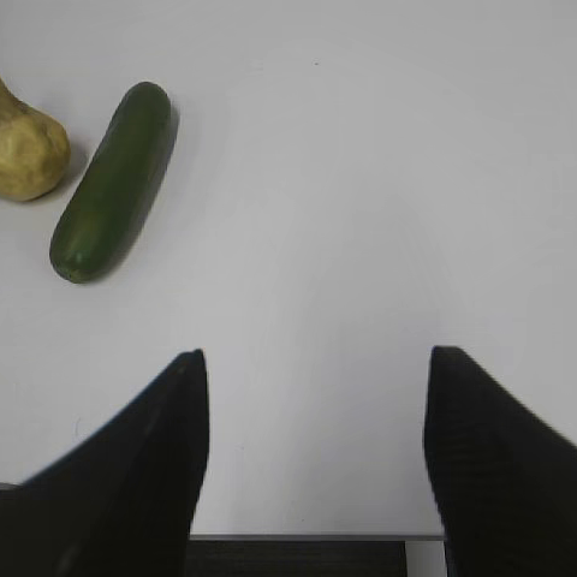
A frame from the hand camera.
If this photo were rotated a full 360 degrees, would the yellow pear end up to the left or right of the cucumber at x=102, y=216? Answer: left
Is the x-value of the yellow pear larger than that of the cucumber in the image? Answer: no
